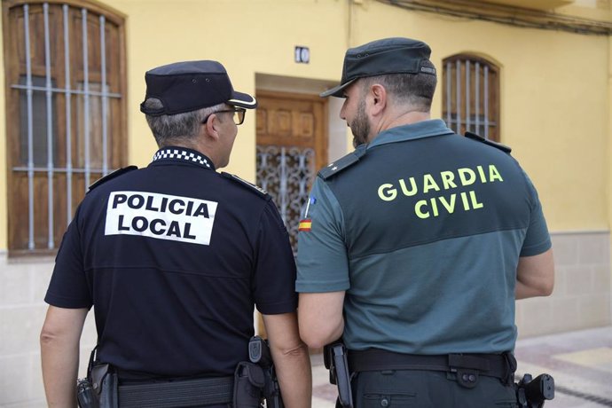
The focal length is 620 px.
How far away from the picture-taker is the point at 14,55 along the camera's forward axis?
14.2 feet

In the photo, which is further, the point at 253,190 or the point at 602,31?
the point at 602,31

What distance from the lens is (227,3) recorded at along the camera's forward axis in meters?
5.01

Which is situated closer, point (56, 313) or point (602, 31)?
point (56, 313)

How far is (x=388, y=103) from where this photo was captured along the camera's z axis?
182 cm

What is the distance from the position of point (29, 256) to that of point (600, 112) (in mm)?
6073

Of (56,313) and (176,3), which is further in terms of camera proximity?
(176,3)

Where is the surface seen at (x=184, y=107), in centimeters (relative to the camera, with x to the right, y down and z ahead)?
(-35, -28, 179)

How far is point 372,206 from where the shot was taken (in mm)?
1683

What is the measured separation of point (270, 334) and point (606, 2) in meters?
6.70

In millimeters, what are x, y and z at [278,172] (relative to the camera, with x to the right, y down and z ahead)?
(-250, -282, 5586)

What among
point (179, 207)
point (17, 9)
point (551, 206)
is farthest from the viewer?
point (551, 206)

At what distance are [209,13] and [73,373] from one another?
3.66m

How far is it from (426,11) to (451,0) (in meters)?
0.33

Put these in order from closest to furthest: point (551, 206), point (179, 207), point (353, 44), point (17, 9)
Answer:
point (179, 207) → point (17, 9) → point (353, 44) → point (551, 206)

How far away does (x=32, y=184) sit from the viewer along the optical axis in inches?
173

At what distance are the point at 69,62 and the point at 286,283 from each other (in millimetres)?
3430

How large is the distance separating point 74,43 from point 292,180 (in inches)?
84.4

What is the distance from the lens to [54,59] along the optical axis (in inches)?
176

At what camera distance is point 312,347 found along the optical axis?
1763mm

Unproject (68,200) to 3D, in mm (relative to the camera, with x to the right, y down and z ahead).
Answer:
(-1730, -23, 4551)

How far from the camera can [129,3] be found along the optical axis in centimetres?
465

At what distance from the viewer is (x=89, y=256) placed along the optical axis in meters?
1.77
